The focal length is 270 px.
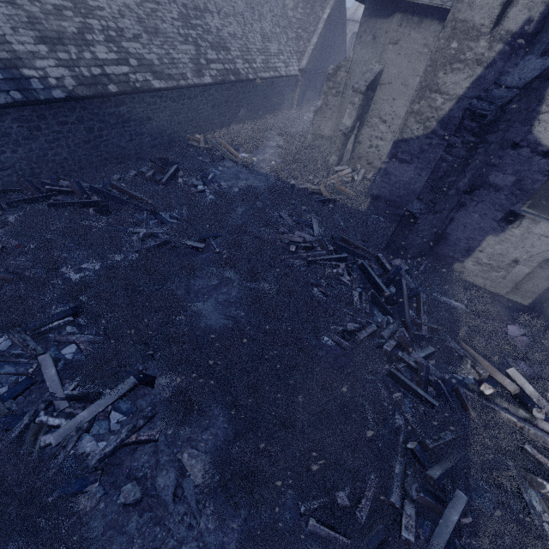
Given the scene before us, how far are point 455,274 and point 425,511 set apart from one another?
24.6 feet

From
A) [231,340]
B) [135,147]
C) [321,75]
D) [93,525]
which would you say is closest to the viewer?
[93,525]

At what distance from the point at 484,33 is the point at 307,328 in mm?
10281

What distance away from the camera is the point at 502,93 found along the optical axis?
21.6ft

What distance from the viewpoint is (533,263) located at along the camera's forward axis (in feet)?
29.0

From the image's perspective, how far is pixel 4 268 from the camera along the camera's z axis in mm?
6871

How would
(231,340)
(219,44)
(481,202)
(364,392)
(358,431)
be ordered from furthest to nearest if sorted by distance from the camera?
1. (219,44)
2. (481,202)
3. (231,340)
4. (364,392)
5. (358,431)

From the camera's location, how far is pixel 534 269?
8.91 meters

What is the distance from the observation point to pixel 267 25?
806 inches

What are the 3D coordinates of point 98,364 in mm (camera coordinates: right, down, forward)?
(-3487, 1773, 5430)

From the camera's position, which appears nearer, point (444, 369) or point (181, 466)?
point (181, 466)

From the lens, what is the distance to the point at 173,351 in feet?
19.0

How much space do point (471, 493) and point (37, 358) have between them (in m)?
8.65

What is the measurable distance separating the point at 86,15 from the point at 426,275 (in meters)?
15.6

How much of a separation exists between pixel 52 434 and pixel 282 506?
398cm

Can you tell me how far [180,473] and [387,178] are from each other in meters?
11.9

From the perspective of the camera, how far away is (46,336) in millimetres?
5910

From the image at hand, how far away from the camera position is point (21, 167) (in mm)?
8797

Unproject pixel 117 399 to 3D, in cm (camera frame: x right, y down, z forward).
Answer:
(-293, 232, 511)

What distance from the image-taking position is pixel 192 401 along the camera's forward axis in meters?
5.34

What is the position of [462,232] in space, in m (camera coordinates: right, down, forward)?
(6.36, -1.40, 9.27)

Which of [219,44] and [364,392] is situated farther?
[219,44]

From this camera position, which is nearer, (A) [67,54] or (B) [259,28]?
(A) [67,54]
